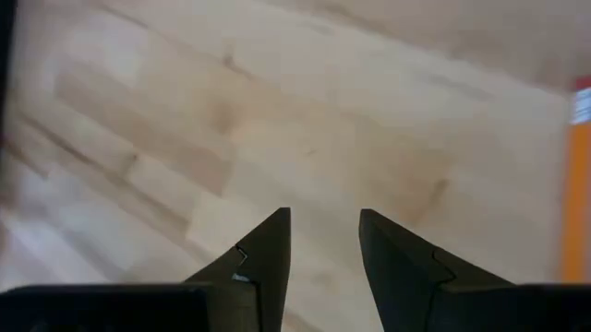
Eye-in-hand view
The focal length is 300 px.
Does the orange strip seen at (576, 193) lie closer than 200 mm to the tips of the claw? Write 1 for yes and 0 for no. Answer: 1
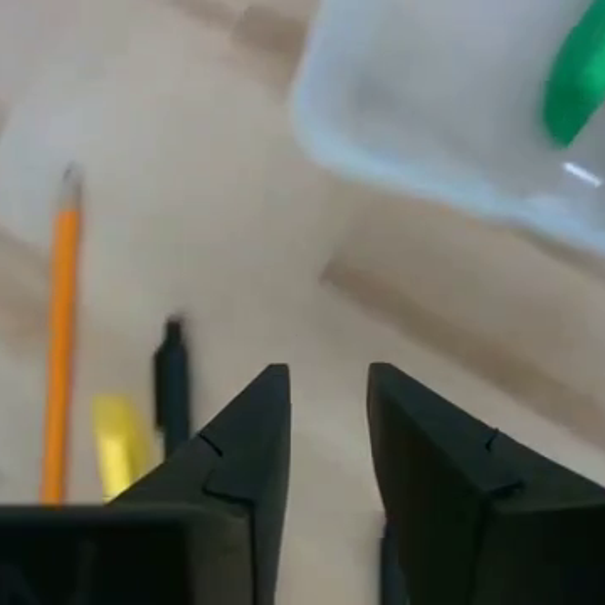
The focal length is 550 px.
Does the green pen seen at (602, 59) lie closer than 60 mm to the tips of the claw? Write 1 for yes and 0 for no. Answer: 0
